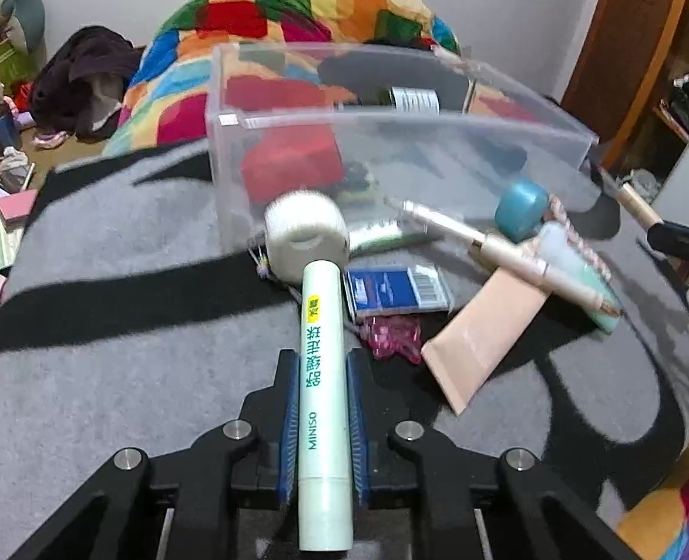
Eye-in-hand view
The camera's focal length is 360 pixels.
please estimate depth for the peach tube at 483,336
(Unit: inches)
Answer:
Somewhere near 5.8 inches.
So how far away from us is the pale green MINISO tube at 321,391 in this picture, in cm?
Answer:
10.3 centimetres or so.
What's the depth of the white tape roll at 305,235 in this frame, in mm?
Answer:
Estimated at 153 millimetres.
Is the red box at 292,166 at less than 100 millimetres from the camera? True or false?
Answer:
false
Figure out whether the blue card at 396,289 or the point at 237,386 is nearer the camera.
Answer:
The point at 237,386 is in front.
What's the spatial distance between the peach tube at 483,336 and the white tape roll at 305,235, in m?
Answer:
That's roughly 0.088 metres.
